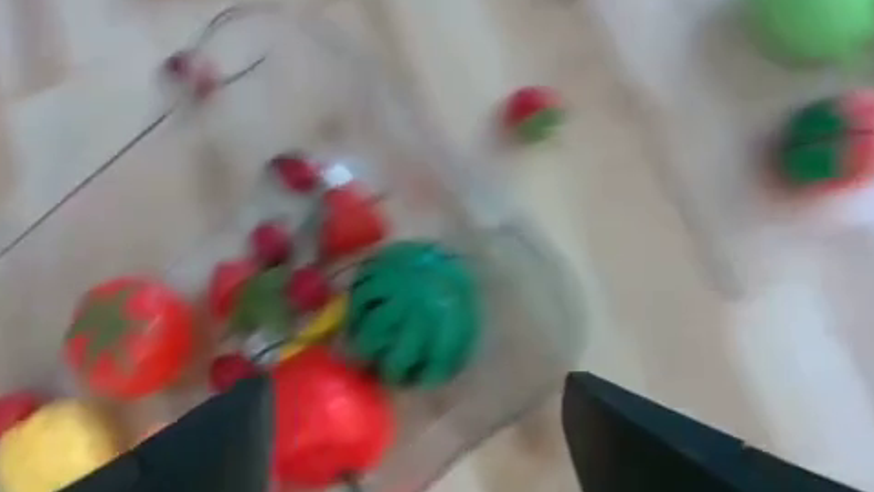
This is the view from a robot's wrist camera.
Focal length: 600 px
Which way should the produce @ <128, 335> slide to reach the nearer side edge of the photo, right or left?
Left
To slide the produce toward the green fruit @ <412, 324>, which way do I push it, left or right, from the camera's view?
Right
